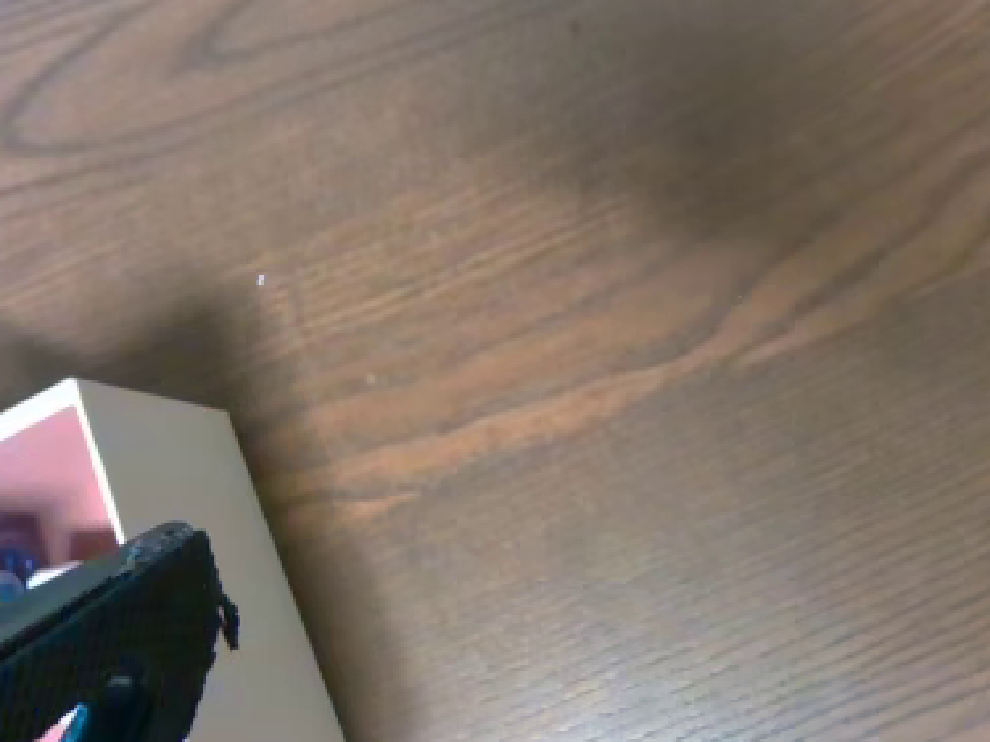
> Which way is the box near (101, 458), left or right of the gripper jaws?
left
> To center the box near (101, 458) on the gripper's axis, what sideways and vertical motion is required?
left 6.6in / down 3.6in
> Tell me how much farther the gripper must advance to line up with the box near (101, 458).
6.1in
